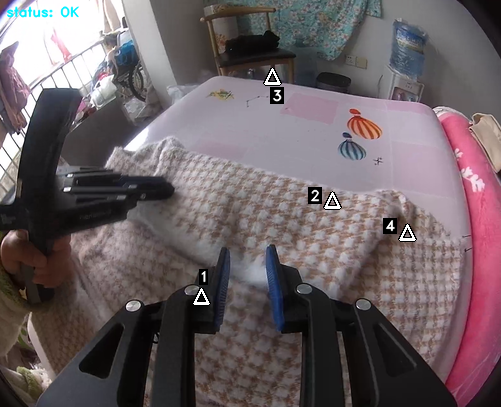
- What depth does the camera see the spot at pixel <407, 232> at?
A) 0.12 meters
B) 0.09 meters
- A
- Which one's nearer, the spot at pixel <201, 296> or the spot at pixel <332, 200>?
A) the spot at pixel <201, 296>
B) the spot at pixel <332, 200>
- A
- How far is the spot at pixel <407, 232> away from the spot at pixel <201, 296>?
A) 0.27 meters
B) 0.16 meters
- B
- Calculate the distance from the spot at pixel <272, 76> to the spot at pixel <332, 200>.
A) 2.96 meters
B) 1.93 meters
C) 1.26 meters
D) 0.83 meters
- C
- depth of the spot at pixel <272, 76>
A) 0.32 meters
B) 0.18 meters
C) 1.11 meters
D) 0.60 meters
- C
